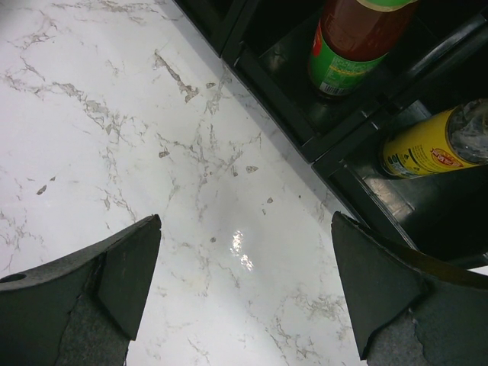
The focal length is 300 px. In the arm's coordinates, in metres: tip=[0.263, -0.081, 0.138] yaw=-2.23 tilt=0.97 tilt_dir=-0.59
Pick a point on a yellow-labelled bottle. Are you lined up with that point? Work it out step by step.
Yellow-labelled bottle: pixel (446, 142)
Spot straight below the gripper: (261, 217)
Gap right in the picture ~ 0.112 m
Gap up in the picture ~ 0.043 m
Picture right, in the arm's axes = (cos(yaw), sin(yaw)) = (cos(-2.23), sin(-2.23)) = (-0.612, -0.790)
Picture up, in the arm's axes = (-sin(yaw), cos(yaw)) = (0.790, -0.612)
Move = gap right * picture right + gap up * picture up = 0.112 * (-0.612, -0.790) + 0.043 * (0.790, -0.612) = (-0.035, -0.115) m
Goal = tip + move = (0.263, -0.081) + (-0.035, -0.115) = (0.228, -0.196) m
Distance to move = sqrt((-0.035)**2 + (-0.115)**2) = 0.120 m
Lined up (within 0.02 m)? 0.120 >= 0.02, so no
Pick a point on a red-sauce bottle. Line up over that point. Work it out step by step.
Red-sauce bottle: pixel (358, 30)
Spot straight below the gripper: (261, 217)
Gap right in the picture ~ 0.063 m
Gap up in the picture ~ 0.106 m
Picture right, in the arm's axes = (cos(yaw), sin(yaw)) = (cos(-2.23), sin(-2.23)) = (-0.612, -0.790)
Picture up, in the arm's axes = (-sin(yaw), cos(yaw)) = (0.790, -0.612)
Move = gap right * picture right + gap up * picture up = 0.063 * (-0.612, -0.790) + 0.106 * (0.790, -0.612) = (0.045, -0.115) m
Goal = tip + move = (0.263, -0.081) + (0.045, -0.115) = (0.308, -0.196) m
Distance to move = sqrt(0.045**2 + (-0.115)**2) = 0.123 m
Lined up already (within 0.02 m)? 0.123 >= 0.02, so no
